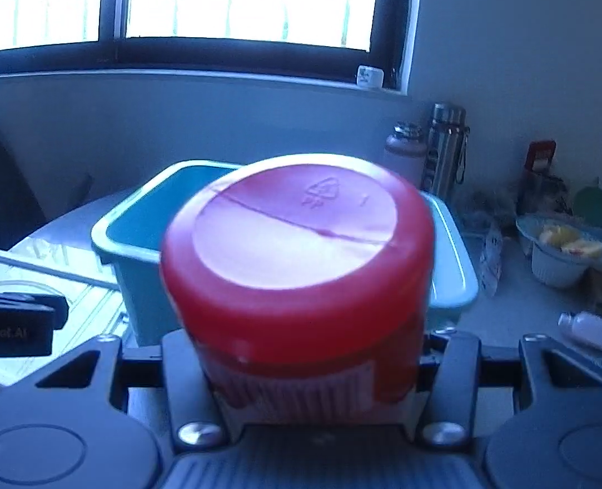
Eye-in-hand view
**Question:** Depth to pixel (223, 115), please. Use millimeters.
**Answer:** about 827 mm

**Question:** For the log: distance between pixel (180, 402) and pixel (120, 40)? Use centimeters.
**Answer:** about 106.5 cm

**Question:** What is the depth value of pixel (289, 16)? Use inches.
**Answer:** about 34.9 in

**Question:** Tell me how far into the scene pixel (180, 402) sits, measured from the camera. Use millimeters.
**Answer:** about 68 mm

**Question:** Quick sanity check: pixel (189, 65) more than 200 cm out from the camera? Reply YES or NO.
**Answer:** NO

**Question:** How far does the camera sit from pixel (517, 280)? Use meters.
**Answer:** about 0.625 m

